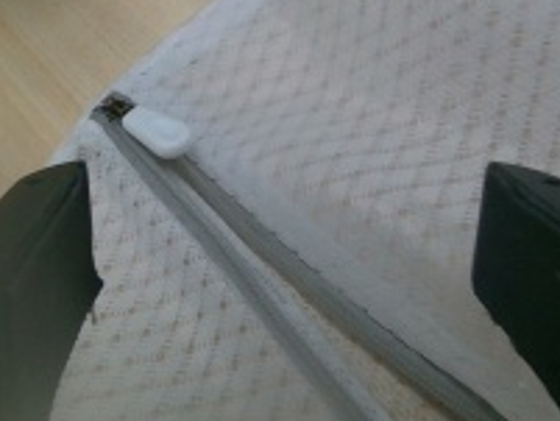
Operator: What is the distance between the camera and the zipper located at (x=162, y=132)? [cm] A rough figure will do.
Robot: 15 cm
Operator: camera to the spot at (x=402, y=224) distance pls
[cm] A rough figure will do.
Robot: 14 cm
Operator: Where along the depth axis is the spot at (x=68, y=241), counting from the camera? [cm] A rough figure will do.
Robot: 8 cm
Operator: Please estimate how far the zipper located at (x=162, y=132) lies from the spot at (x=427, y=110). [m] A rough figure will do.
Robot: 0.06 m
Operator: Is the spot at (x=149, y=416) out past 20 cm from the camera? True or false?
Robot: false
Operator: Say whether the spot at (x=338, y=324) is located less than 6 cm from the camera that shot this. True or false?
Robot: false
